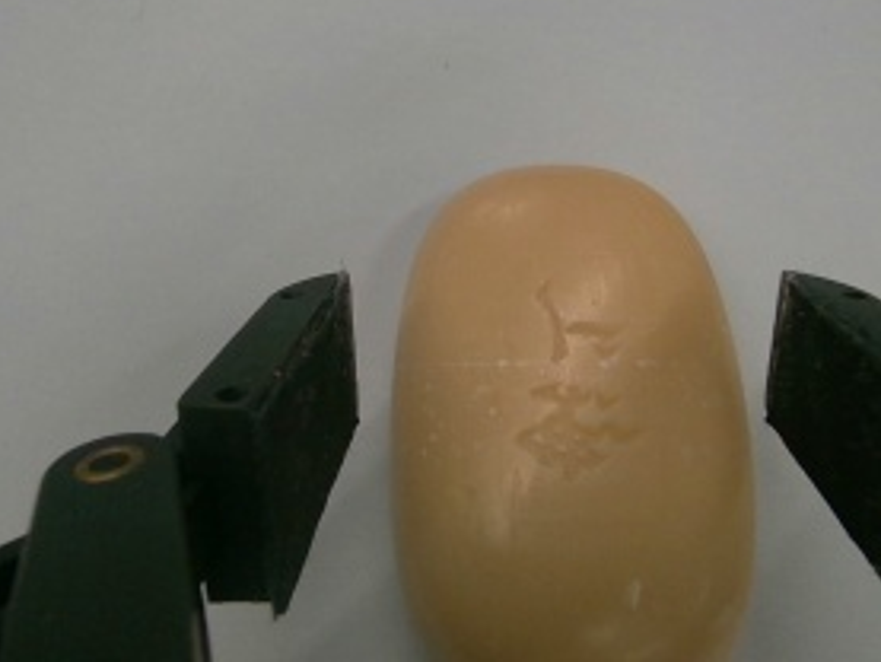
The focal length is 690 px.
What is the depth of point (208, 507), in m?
0.069
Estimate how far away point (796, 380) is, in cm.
9.3
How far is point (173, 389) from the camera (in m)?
0.131
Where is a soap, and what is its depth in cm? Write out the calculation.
Pixel: (570, 466)
Edge pixels: (392, 413), (742, 413)
Apparent span = 742 - 392 = 350 px
Physical span ≈ 4.7 cm
Distance = focal length × physical span / apparent span = 690 × 4.7 / 350 = 9.3 cm
